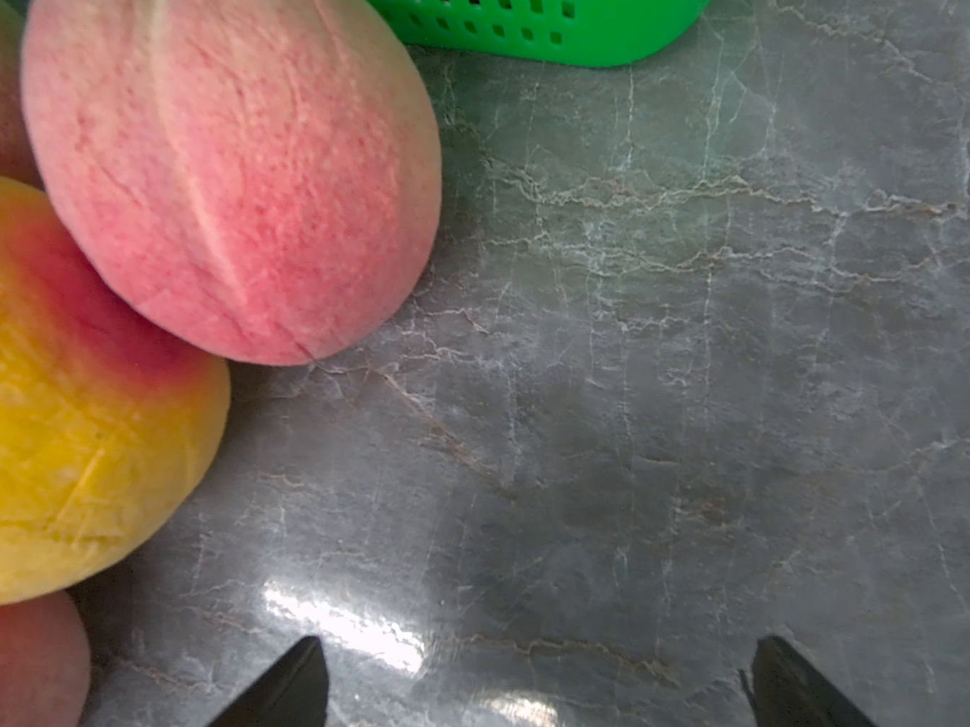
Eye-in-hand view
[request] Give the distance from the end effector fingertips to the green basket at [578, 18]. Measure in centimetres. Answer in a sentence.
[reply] Measured from the fingertips, the green basket at [578, 18] is 13.5 centimetres away.
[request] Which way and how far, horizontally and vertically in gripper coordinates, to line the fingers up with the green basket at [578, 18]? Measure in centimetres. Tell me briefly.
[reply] The gripper should go 1.0 centimetres right and 11.1 centimetres up.
